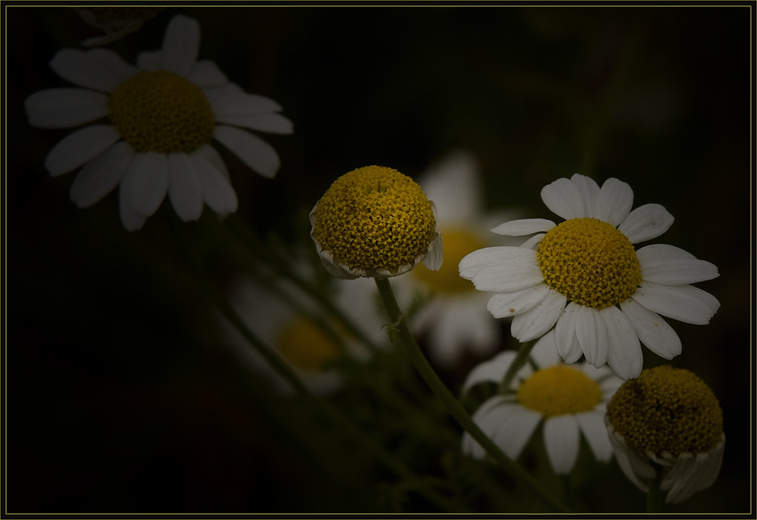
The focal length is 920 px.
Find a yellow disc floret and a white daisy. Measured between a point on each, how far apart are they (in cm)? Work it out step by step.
Yellow disc floret: at (375, 220), depth ≈ 7.5 cm
White daisy: at (154, 126), depth ≈ 8.7 cm
Offset in the image plane ≈ 2.3 cm
Depth offset = 8.7 - 7.5 = 1.2 cm
Total distance = √(offset in the image plane² + depth offset²) = √(2.3² + 1.2²) = 2.6 cm
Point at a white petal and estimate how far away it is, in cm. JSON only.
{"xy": [677, 302], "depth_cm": 7.4}
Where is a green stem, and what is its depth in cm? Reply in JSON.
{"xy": [450, 399], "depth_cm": 7.7}
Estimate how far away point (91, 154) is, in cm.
8.6
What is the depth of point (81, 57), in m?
0.091
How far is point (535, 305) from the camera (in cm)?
7.4
